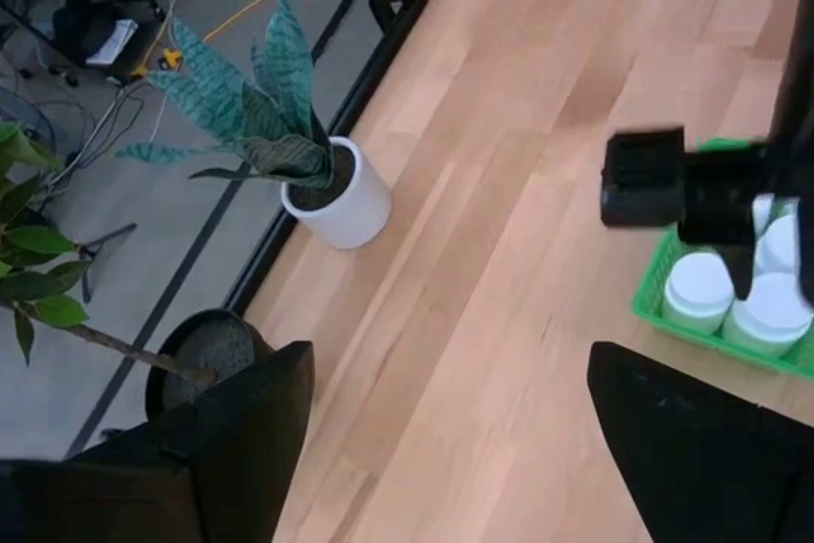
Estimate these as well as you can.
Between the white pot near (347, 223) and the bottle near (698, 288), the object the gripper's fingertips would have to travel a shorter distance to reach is the bottle.
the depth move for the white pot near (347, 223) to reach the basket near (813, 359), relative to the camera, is closer
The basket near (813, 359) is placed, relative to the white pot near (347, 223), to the right in this shot.
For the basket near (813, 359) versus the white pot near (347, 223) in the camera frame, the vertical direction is down.
